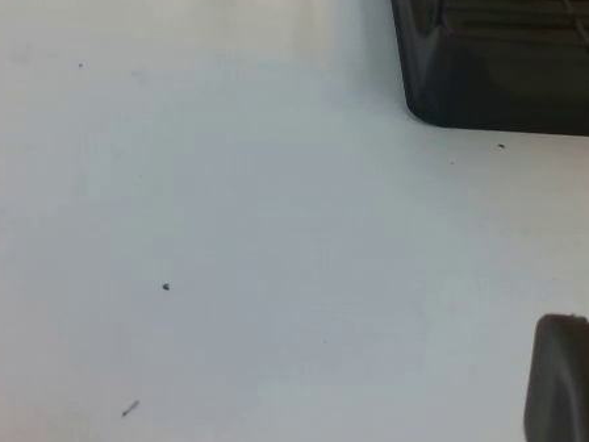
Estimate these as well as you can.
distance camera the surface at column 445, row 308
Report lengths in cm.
About 29.9 cm

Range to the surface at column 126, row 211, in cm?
About 33.6 cm

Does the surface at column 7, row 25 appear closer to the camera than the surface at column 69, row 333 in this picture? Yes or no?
No

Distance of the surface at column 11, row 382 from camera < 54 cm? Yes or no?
Yes

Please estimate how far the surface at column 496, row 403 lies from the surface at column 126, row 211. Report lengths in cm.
About 16.6 cm

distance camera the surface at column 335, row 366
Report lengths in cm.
About 28.0 cm

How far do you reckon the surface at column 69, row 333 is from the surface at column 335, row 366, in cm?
About 9.7 cm

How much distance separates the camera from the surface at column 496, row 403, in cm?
About 26.9 cm

